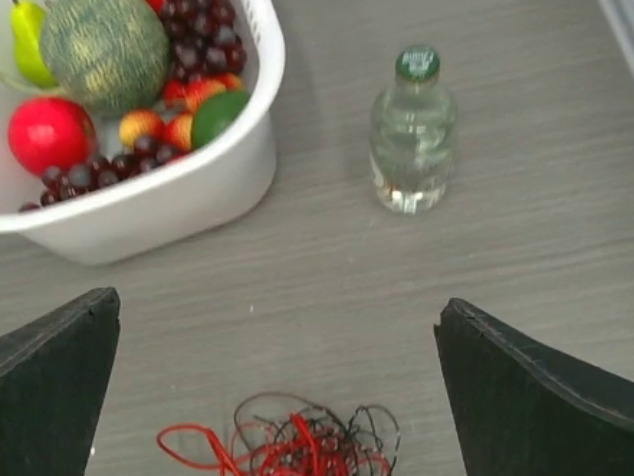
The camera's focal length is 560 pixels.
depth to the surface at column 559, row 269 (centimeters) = 46.6
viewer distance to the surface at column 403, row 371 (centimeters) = 44.4
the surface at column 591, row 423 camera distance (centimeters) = 7.8
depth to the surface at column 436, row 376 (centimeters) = 44.0
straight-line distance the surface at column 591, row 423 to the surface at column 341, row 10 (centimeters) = 59.0
